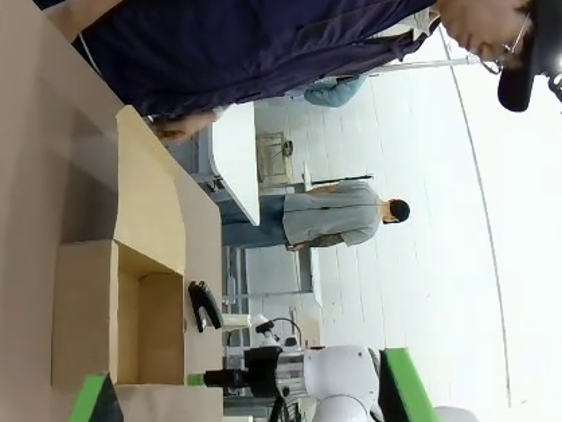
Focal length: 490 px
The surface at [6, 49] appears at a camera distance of 19.6 in.
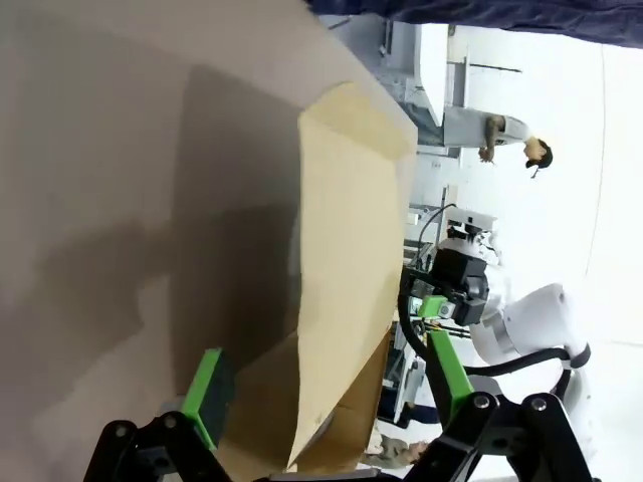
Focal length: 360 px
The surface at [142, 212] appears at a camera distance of 6.5 in.
